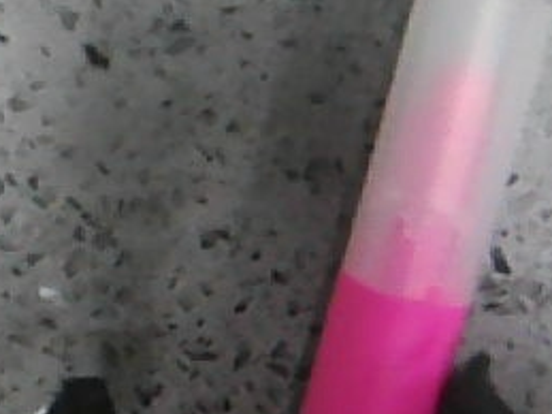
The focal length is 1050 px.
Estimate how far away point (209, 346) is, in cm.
13.3
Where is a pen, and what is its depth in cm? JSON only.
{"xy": [474, 45], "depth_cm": 11.3}
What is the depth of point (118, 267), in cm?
13.5
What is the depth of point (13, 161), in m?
0.137
